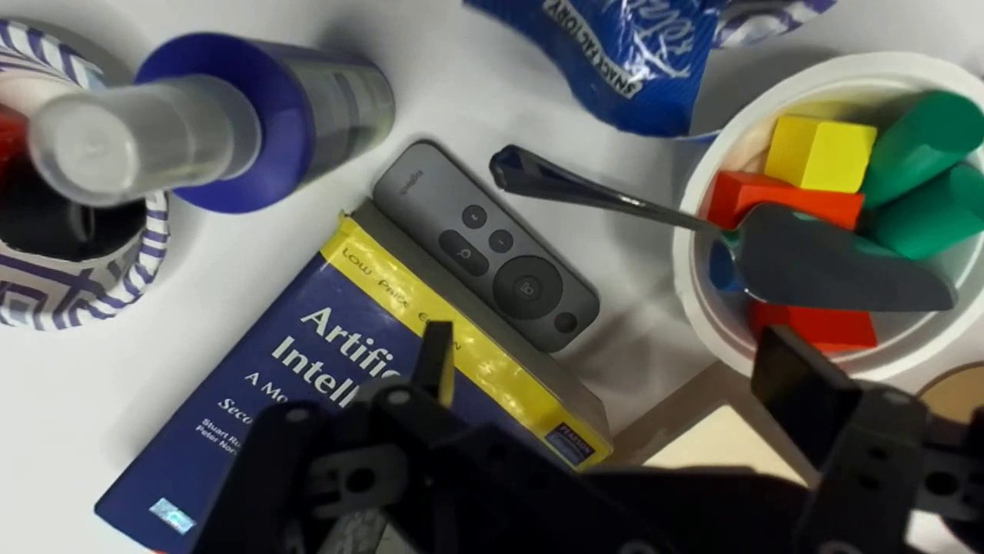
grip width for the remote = 4.6cm
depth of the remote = 30.6cm
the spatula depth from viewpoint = 25.9cm
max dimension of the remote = 13.9cm
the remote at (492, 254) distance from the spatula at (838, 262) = 16.6cm
